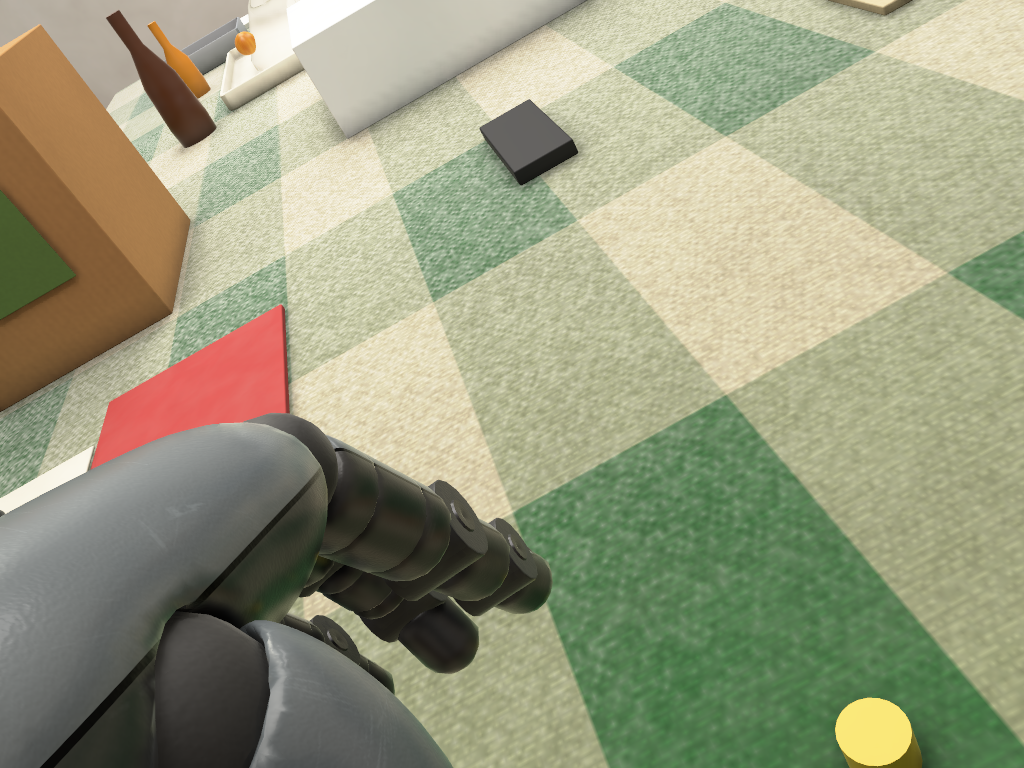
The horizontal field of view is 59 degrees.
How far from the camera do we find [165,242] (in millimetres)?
1240

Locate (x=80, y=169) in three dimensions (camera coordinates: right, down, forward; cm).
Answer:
(-52.3, -26.0, 108.8)

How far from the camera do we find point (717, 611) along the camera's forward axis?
17.50 inches

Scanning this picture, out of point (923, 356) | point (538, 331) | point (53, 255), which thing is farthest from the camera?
point (53, 255)

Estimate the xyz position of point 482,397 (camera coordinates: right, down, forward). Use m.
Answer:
(-0.022, 0.010, 0.678)

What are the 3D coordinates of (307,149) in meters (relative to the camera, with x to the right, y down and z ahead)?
(-0.323, -0.370, 1.415)

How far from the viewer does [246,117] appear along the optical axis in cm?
179.5

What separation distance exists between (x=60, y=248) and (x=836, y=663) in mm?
983

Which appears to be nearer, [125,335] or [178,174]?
[125,335]

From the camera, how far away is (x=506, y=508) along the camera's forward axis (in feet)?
1.88

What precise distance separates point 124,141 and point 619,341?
38.14 inches

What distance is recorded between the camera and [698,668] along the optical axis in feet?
1.40

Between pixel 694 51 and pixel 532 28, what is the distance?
410mm

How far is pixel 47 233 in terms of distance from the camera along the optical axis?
3.421ft

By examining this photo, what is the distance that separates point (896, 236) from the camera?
0.60 m

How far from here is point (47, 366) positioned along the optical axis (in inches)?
44.17

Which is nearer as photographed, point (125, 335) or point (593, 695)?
point (593, 695)

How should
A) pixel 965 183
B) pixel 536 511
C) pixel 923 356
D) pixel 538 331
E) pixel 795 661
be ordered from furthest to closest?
pixel 538 331 → pixel 965 183 → pixel 536 511 → pixel 923 356 → pixel 795 661

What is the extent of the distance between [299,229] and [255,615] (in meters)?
1.10

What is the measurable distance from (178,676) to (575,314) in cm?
63.7

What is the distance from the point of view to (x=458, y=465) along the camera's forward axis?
2.060 feet

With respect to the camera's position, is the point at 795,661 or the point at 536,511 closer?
the point at 795,661

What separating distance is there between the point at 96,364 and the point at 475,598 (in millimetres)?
1058
